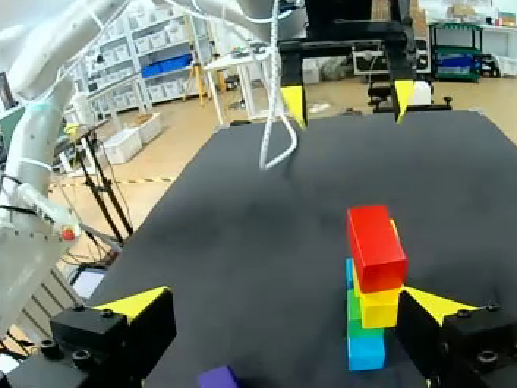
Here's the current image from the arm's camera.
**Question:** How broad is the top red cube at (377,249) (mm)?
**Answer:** ~33 mm

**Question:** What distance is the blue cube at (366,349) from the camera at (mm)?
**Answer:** ~219 mm

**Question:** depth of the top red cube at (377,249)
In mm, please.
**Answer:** ~197 mm

